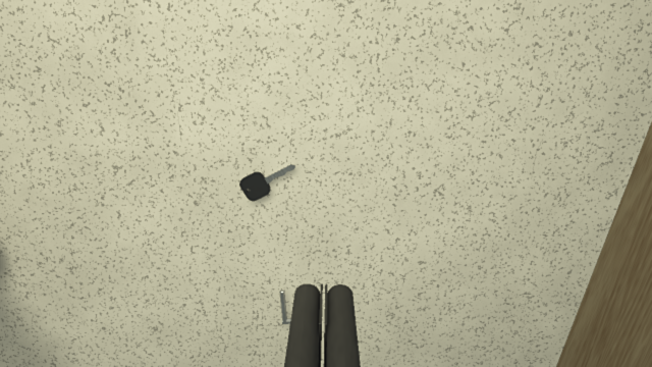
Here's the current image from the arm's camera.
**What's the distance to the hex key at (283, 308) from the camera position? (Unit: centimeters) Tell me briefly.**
About 41 cm.

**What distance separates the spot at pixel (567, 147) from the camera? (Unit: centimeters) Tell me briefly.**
Estimated at 36 cm.

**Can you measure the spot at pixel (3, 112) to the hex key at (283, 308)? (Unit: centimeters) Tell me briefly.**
I get 33 cm.

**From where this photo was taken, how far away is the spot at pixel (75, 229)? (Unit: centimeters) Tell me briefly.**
Roughly 39 cm.

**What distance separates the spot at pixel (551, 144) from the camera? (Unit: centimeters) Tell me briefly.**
That's 36 cm.

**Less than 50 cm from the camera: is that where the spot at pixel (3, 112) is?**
Yep.

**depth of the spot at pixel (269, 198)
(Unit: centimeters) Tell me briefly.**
Close to 38 cm.

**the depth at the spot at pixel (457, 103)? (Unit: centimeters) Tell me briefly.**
The camera is 35 cm from the spot at pixel (457, 103).

